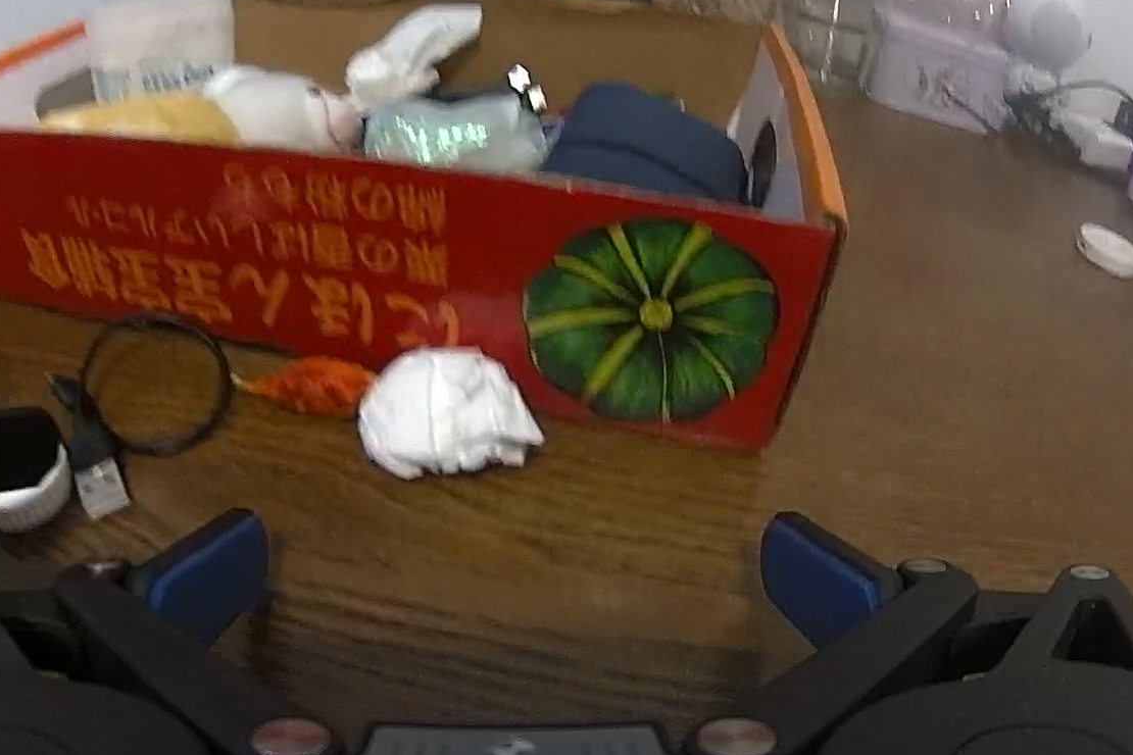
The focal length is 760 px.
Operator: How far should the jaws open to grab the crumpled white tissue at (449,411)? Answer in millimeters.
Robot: 42 mm
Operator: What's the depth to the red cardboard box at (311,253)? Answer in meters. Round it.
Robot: 0.19 m
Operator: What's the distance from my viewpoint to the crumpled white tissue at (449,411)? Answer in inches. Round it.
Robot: 7 in
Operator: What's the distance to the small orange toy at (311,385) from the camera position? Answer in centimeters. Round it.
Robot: 20 cm
